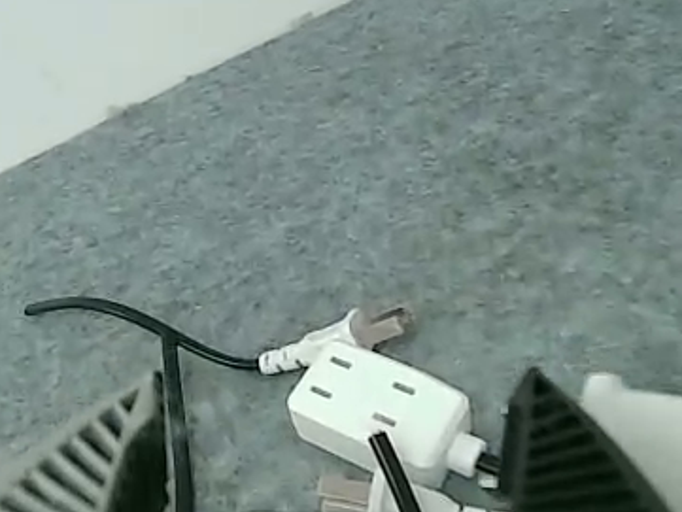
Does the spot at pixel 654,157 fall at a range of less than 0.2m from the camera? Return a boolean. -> false
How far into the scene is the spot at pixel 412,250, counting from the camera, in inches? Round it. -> Roughly 13in.
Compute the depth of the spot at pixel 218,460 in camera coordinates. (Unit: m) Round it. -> Roughly 0.28m.
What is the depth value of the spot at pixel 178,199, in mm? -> About 391mm from the camera.
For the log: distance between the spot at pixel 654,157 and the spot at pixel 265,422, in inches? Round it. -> Close to 7in.
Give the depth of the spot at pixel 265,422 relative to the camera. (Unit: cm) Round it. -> It's about 28cm away.
